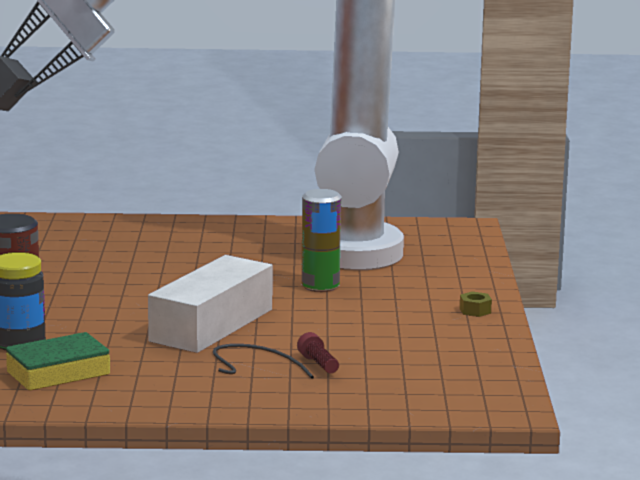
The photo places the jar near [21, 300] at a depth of 7.6 feet.
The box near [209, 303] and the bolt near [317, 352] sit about 0.5 feet from each other.
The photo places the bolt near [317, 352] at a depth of 7.5 feet.
